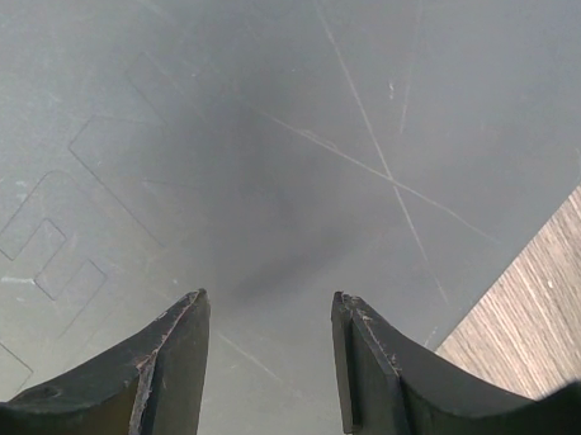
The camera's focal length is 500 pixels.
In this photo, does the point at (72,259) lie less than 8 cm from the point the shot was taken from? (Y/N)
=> N.
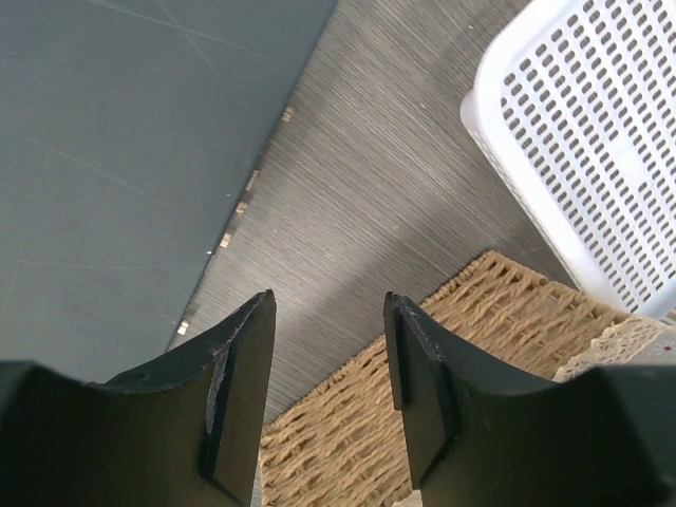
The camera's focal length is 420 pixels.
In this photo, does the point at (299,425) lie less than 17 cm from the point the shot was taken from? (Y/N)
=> N.
